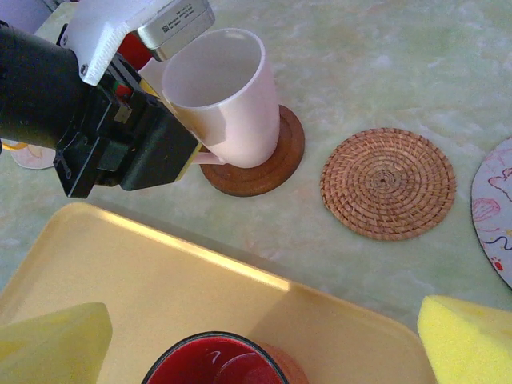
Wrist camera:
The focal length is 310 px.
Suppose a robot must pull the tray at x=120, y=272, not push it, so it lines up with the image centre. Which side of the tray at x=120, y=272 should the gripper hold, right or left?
Right.
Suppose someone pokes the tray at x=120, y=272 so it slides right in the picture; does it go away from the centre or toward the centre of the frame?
Toward the centre.
